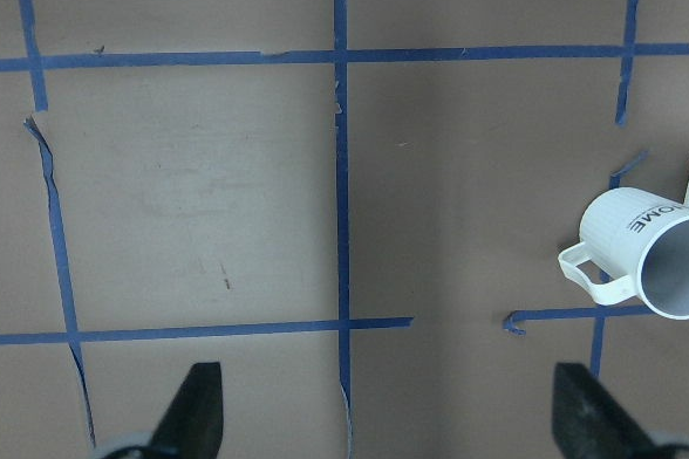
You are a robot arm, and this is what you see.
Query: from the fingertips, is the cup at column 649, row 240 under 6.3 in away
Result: No.
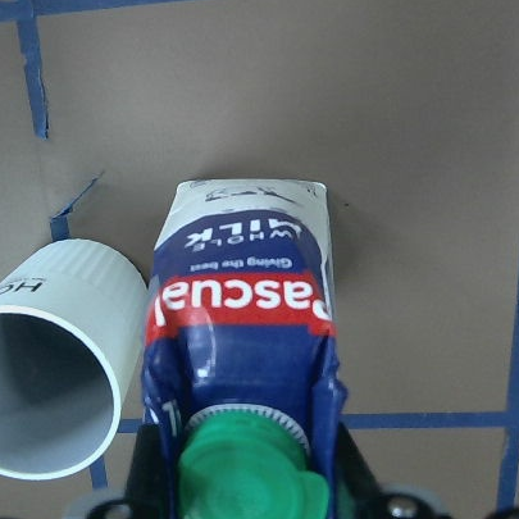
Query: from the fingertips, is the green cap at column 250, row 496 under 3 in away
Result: Yes.
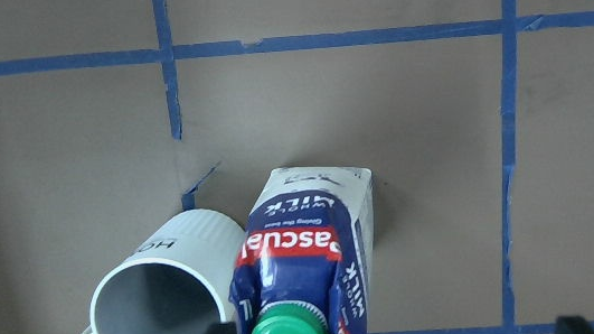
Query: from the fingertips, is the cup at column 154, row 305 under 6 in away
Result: No.
